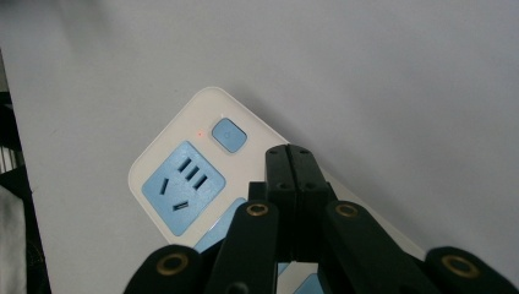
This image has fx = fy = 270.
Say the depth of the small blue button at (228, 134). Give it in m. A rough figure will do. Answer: That's 0.13 metres.
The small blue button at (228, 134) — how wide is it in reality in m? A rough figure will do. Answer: Probably around 0.01 metres.
